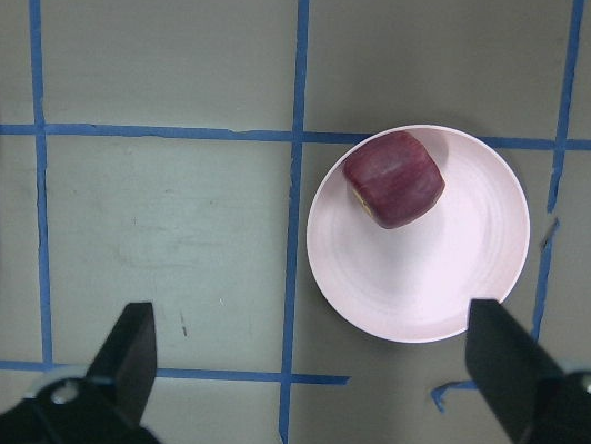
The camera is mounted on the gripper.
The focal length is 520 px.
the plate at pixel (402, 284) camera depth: 19 inches
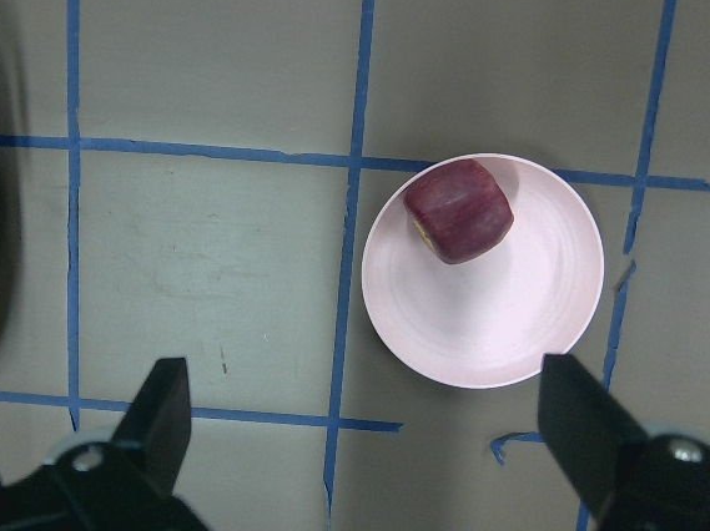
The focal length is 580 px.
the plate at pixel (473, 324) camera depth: 20 inches
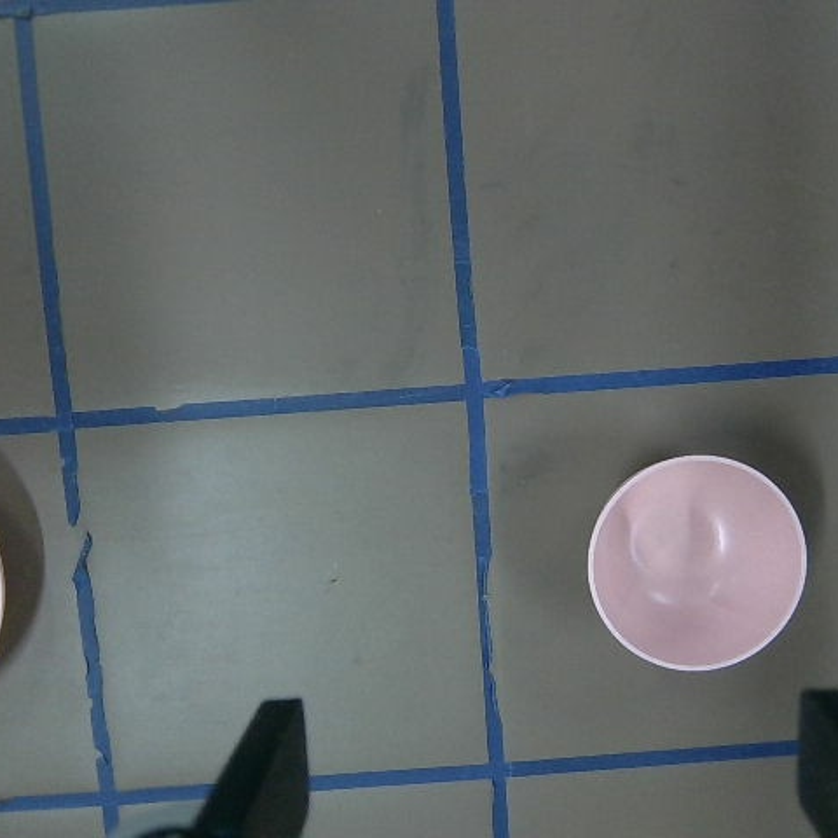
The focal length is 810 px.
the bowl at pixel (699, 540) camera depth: 19 inches
